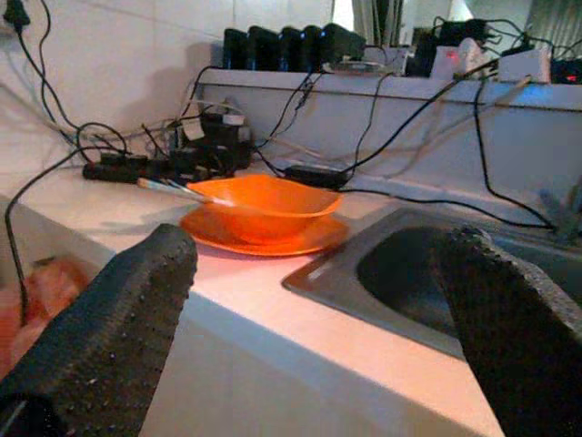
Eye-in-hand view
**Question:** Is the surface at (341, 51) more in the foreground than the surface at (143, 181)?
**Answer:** No

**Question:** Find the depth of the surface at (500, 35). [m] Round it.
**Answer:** 0.67 metres

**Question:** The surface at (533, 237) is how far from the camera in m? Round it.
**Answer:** 0.60 metres

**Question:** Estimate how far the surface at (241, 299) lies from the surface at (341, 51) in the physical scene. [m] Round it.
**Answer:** 0.68 metres

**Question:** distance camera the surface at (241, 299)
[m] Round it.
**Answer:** 0.36 metres

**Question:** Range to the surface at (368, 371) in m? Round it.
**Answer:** 0.27 metres

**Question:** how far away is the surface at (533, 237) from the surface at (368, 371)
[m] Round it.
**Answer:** 0.48 metres

